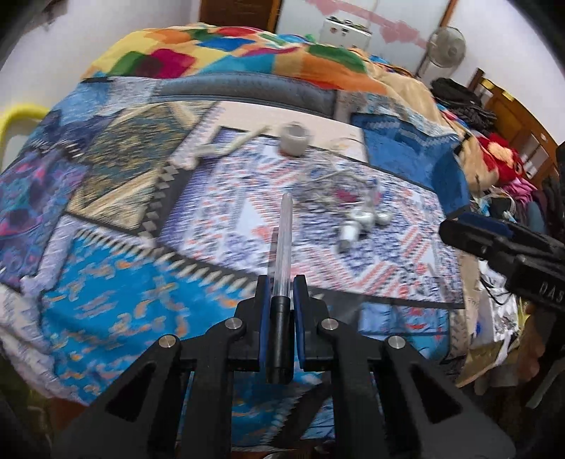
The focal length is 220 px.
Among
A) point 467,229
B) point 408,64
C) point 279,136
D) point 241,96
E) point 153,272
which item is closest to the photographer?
point 467,229

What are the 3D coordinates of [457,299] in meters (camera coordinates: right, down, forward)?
(0.200, 0.082, 0.179)

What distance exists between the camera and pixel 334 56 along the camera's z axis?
1.169 ft

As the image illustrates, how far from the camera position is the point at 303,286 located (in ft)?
0.350

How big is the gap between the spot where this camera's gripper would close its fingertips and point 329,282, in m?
0.054

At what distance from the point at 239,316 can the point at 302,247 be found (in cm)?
10.0

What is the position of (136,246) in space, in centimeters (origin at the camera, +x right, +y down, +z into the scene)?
(-12.3, 1.5, 15.1)

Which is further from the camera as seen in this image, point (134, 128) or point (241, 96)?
point (241, 96)

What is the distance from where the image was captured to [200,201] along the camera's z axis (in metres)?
0.184

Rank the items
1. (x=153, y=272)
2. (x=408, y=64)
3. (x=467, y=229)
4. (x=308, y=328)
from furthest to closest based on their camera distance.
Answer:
(x=408, y=64) > (x=153, y=272) > (x=467, y=229) > (x=308, y=328)

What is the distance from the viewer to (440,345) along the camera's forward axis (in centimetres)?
14.9

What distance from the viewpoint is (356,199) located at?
8.50 inches

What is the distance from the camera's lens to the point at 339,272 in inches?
6.84

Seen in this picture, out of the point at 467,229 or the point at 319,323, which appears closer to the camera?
the point at 319,323

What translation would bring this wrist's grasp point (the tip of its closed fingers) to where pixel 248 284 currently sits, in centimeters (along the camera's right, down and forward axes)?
(-2.5, 0.7, 2.5)

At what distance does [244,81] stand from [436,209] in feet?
1.280

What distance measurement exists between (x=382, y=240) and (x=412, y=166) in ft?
0.565

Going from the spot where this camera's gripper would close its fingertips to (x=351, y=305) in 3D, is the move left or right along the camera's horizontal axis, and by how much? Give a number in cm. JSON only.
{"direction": "right", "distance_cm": 5.5}

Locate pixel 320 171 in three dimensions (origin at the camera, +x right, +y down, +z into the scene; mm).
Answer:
(41, -62, 231)

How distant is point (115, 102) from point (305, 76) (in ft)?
1.470

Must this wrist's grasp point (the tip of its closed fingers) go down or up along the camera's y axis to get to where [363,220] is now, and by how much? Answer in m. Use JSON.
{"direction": "up", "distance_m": 0.041}

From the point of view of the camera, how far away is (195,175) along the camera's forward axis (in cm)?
19.8

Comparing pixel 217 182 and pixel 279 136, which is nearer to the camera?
pixel 217 182

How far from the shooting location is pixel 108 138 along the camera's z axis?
0.217 metres

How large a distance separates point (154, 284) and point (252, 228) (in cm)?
9.2

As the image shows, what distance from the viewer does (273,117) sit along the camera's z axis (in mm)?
274

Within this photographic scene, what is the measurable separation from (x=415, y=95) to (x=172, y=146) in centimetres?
66.2
